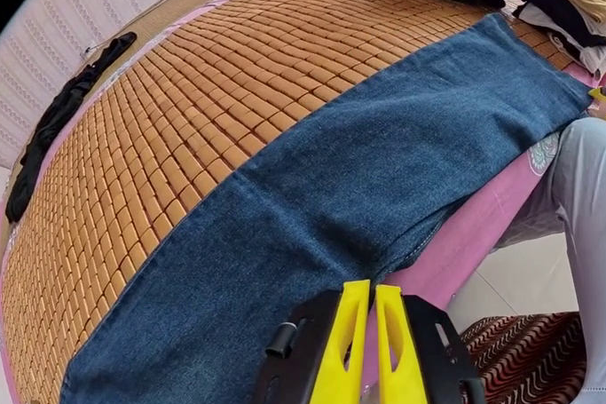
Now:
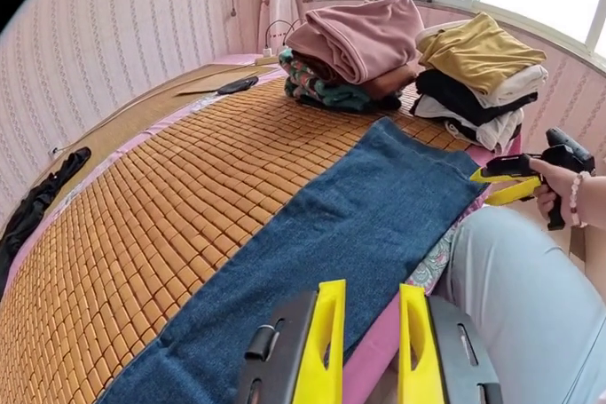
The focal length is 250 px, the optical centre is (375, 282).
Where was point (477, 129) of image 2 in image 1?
[582, 49]
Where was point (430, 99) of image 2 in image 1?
[536, 9]
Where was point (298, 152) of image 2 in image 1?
[407, 20]
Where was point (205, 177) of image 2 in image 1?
[300, 31]
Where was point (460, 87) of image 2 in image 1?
[571, 8]
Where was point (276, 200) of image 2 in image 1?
[394, 54]
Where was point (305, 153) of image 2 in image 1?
[415, 22]
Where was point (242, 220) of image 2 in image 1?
[358, 66]
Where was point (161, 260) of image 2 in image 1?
[257, 98]
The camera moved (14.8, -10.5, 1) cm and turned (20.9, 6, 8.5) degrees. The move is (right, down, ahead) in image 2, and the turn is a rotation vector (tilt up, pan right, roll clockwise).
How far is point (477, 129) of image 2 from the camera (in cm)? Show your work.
Match in image 1: (582, 49)
Lens distortion: too large to triangulate
Depth by eye ~ 67.0 cm
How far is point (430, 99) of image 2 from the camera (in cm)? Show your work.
Match in image 1: (536, 9)
Lens distortion: too large to triangulate
Depth by eye ~ 72.2 cm
